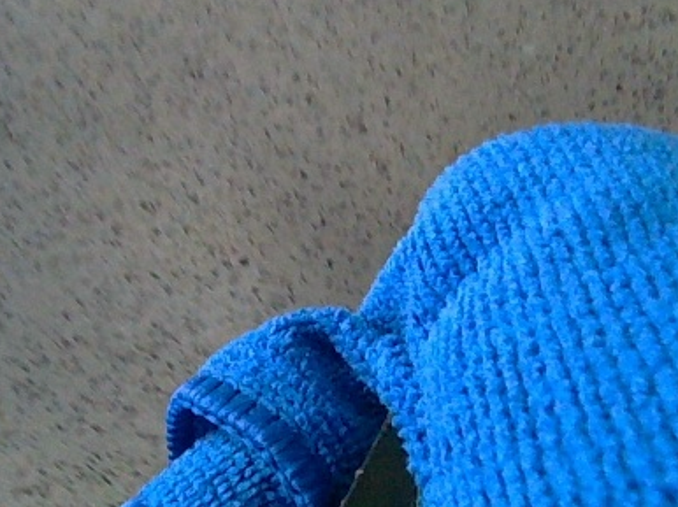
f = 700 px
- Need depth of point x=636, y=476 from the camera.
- It's 5.9 cm away.
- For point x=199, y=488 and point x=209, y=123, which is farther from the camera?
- Point x=209, y=123 sits farther back.
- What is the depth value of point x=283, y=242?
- Close to 22.7 cm.
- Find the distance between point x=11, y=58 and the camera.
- Depth: 25.0 cm.
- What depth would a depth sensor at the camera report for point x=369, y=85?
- That's 23.6 cm.
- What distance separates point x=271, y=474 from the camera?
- Point x=271, y=474 sits about 8.6 cm away.
